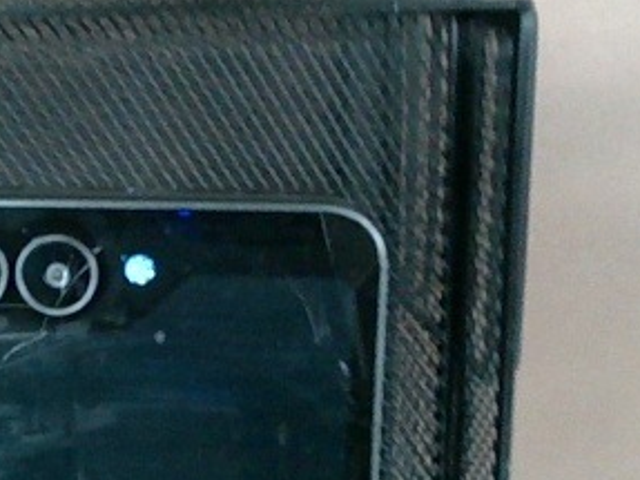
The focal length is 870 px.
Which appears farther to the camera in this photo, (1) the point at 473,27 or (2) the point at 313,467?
(1) the point at 473,27

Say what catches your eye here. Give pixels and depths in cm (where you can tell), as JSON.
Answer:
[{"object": "small squarish black phone", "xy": [146, 449], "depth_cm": 13.0}, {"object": "black mesh basket", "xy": [54, 90]}]

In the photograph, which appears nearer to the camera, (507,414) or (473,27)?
(473,27)

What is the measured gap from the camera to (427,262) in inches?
8.58

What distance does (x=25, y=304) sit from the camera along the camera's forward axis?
12.6 cm

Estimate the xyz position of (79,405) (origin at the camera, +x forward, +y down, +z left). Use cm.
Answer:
(12.8, 2.5, 3.7)

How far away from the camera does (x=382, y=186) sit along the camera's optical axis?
26.8 centimetres

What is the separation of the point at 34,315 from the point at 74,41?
0.06 meters

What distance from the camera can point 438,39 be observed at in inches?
6.93

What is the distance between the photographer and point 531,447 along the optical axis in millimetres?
368

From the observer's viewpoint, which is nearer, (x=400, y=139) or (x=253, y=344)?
(x=253, y=344)

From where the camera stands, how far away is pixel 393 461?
236 mm

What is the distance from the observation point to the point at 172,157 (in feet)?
0.89

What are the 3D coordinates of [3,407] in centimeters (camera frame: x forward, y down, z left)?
(12.7, 2.5, 4.8)

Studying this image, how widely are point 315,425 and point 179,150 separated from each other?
0.15 meters

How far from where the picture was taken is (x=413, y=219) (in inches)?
8.88

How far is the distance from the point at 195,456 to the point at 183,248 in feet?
0.10
